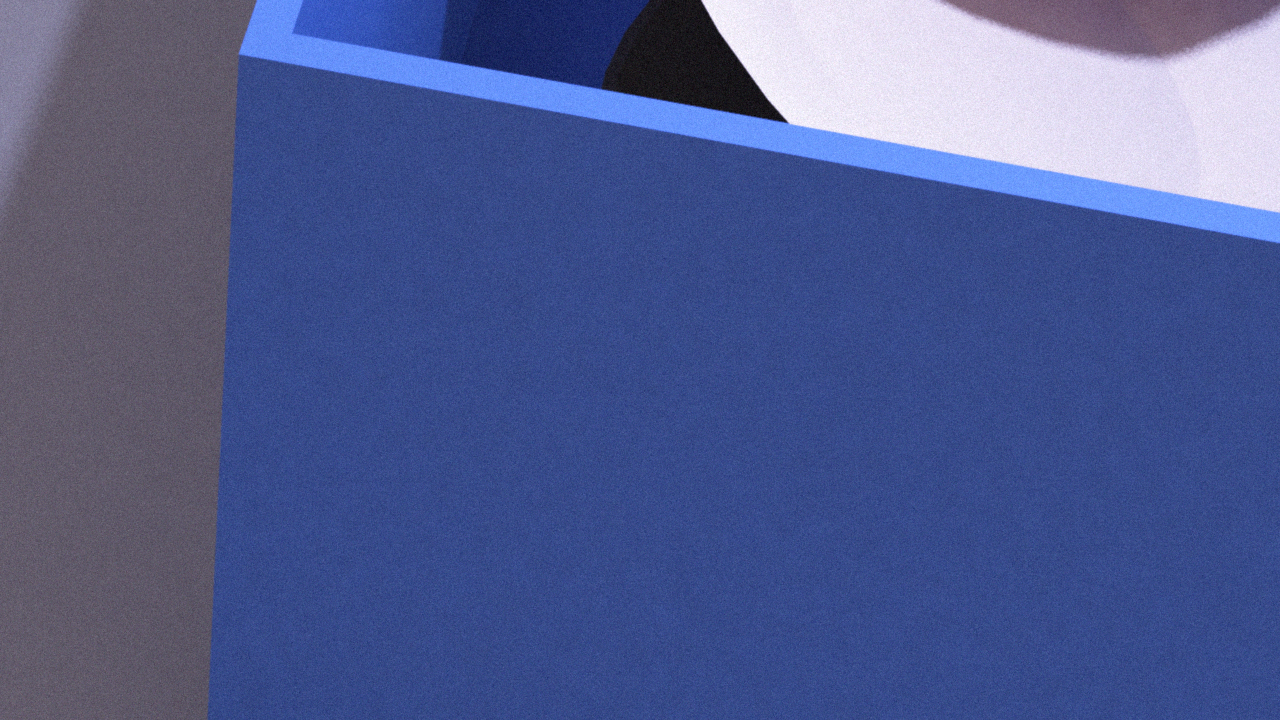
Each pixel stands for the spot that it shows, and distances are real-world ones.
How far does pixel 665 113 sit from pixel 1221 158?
23.5cm

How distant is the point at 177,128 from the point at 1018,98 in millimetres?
231

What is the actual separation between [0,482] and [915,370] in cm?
27.2

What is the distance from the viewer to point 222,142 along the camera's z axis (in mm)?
939

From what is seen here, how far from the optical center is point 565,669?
72.6 cm

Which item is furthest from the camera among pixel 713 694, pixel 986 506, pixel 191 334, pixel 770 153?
pixel 191 334

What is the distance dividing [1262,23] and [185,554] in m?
0.264

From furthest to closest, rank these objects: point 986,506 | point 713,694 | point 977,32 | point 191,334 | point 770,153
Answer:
point 191,334 → point 977,32 → point 713,694 → point 986,506 → point 770,153

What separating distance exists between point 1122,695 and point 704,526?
3.29 inches

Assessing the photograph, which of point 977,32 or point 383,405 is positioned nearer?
point 383,405

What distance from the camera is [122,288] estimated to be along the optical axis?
90.1 centimetres

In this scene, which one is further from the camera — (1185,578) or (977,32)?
(977,32)

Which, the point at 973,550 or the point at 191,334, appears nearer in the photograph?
the point at 973,550

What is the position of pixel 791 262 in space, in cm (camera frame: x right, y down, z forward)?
(2.5, -1.6, 64.6)

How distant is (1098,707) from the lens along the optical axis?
712mm

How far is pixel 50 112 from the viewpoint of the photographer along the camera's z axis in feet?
3.083

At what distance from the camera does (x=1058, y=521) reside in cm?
67.9

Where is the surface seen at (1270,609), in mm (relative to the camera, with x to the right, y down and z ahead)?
(111, 44, 687)

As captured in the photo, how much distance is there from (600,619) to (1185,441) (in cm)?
11.8

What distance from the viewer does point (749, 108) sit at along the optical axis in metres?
0.886

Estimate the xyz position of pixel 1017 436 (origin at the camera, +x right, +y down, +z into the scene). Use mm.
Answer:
(64, 13, 666)

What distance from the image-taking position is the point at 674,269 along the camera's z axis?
651mm

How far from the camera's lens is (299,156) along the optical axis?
2.117ft
